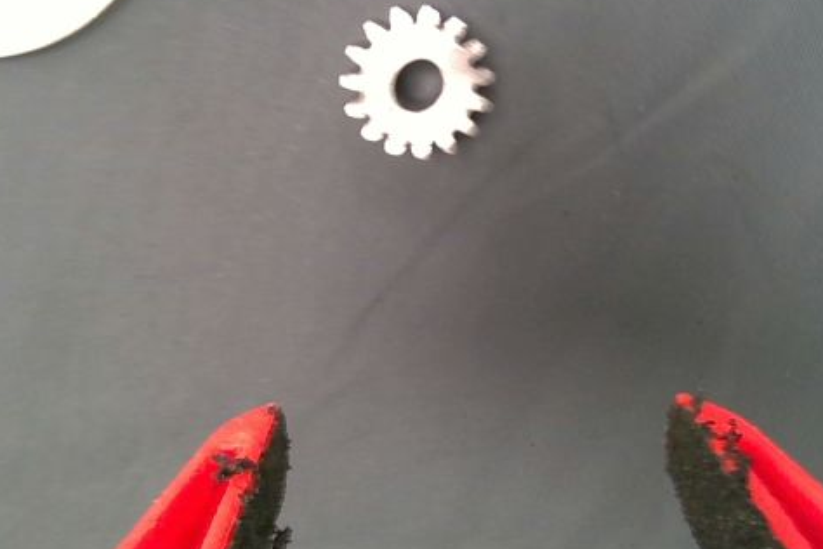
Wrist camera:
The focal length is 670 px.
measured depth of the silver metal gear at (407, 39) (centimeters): 18.3
